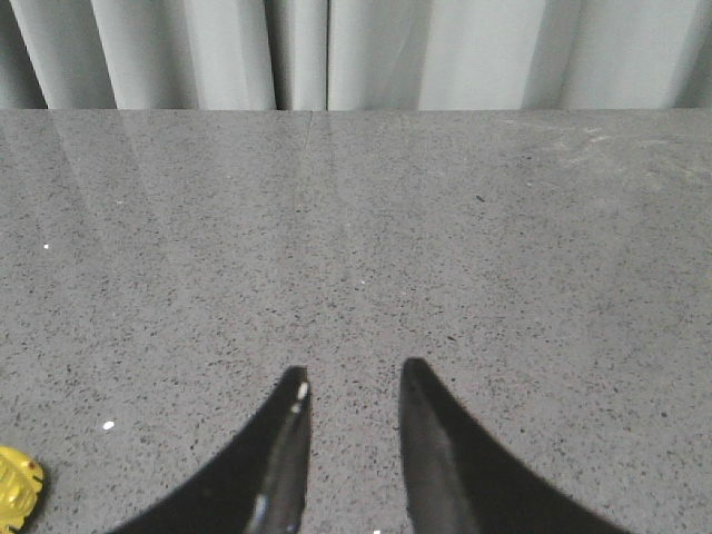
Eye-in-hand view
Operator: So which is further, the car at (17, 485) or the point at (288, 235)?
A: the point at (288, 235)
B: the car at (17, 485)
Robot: A
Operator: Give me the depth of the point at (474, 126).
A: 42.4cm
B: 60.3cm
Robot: B
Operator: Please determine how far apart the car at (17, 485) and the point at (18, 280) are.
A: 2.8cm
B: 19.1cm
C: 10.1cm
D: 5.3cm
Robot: B
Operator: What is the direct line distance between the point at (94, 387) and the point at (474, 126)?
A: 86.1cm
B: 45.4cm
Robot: B
